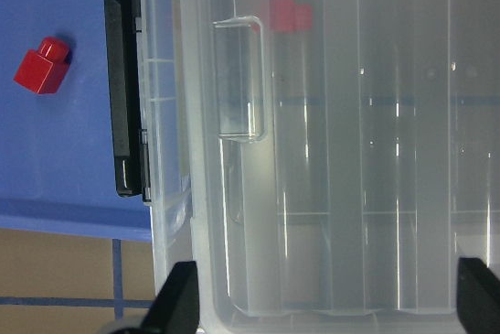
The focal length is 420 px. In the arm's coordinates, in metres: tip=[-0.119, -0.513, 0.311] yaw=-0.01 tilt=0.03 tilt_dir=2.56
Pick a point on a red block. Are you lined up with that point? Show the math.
Red block: at (43, 69)
Going straight down, the gripper lands at: (310, 144)
Error right in the image ≈ -0.273 m
Error up in the image ≈ 0.083 m
Image right, in the arm's axes = (cos(yaw), sin(yaw)) = (cos(-0.01), sin(-0.01)) = (1.000, -0.010)
Image up, in the arm's axes = (-sin(yaw), cos(yaw)) = (0.010, 1.000)
Move = error right * image right + error up * image up = -0.273 * (1.000, -0.010) + 0.083 * (0.010, 1.000) = (-0.272, 0.086) m
Goal = tip + move = (-0.119, -0.513) + (-0.272, 0.086) = (-0.391, -0.427) m
Length of the move = sqrt((-0.272)^2 + 0.086^2) = 0.285 m
Lined up (within 0.02 m)? 0.285 >= 0.02, so no
